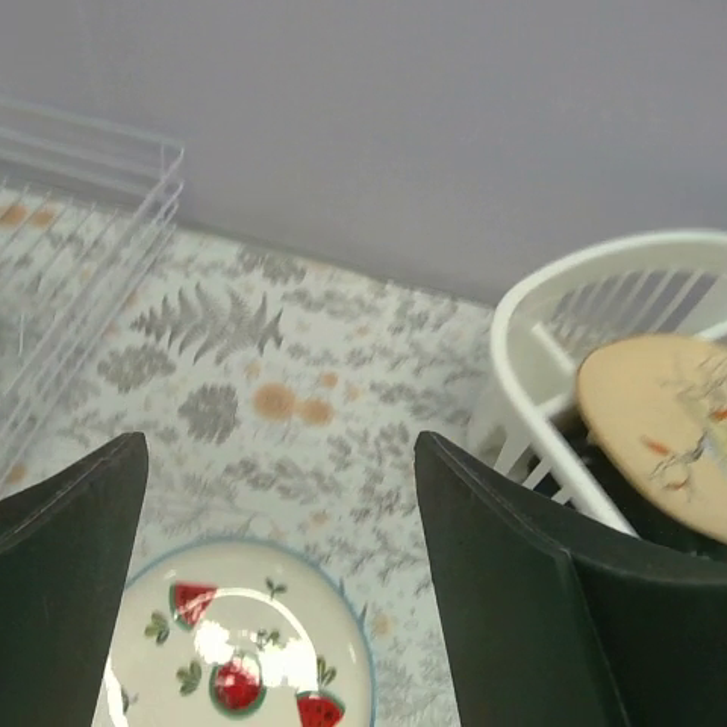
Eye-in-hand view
(1) If this photo were printed as a transparency, would the white slotted basket at (527,326) appear on the left or right when viewed face-up?
Solution: right
(2) From the middle of the image, which direction, left or right, should a sideways sweep go so that it meets the tan plate at (686,441) on its way to the border?
Solution: right
